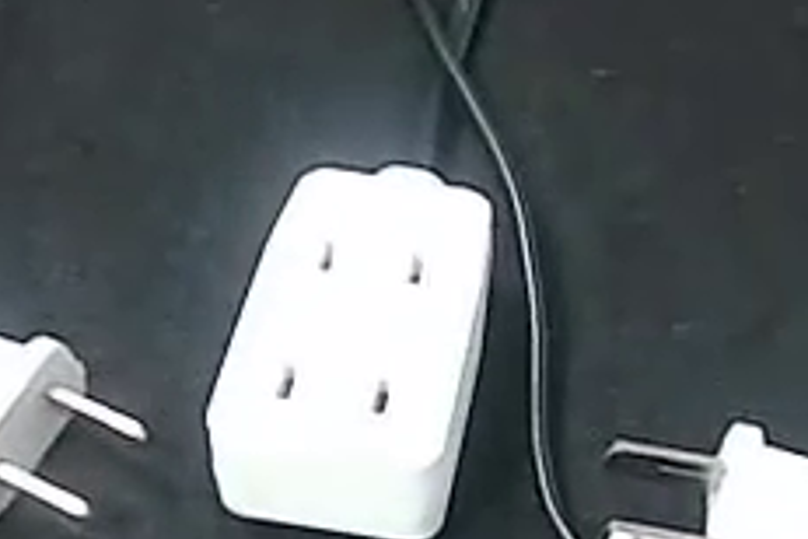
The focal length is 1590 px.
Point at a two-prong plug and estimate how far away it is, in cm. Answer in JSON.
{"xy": [802, 533], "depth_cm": 20.0}
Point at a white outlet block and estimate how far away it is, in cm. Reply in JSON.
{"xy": [351, 369], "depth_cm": 19.7}
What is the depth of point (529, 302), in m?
0.224
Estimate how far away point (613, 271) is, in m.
0.231
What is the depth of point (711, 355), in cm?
22.5
